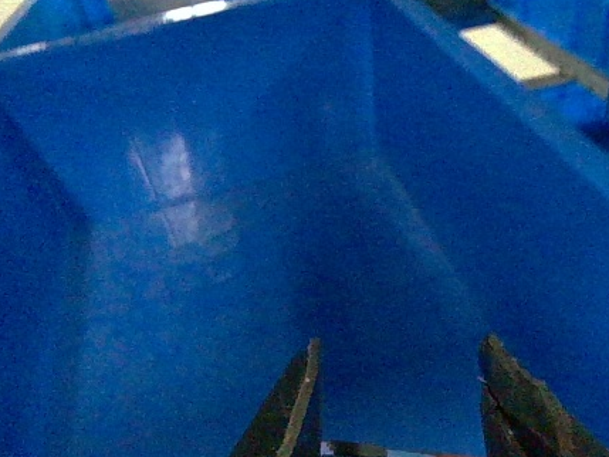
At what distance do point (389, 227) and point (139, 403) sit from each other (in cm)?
24.0

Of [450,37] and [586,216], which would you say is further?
[450,37]

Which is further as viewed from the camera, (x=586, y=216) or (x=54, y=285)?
(x=54, y=285)

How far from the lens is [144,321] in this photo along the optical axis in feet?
1.513

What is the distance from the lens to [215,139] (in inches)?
21.35

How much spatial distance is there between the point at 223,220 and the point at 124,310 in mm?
120

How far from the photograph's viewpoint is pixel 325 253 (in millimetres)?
484

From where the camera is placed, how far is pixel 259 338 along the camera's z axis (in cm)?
43.0

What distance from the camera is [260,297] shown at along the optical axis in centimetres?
46.0

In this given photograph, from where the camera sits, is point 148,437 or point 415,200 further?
point 415,200

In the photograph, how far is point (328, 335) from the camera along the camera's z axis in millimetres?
421

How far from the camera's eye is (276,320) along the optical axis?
0.440 meters

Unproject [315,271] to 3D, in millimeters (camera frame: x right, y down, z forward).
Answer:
(10, 36, 471)

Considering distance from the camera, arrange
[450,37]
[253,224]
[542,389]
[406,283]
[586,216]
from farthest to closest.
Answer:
[253,224] > [406,283] > [450,37] > [586,216] > [542,389]

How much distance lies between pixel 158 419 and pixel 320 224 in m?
0.210

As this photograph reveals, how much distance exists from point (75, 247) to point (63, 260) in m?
0.027

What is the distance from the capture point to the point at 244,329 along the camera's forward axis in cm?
43.8

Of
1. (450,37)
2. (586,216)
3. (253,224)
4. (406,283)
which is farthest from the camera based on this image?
(253,224)

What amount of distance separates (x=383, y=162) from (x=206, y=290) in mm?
210

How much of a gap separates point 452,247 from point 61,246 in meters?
0.334

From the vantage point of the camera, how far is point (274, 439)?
0.076 meters

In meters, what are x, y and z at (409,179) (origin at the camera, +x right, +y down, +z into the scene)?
(0.092, -0.043, 0.500)

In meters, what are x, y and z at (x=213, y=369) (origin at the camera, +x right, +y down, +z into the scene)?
(-0.064, 0.101, 0.415)
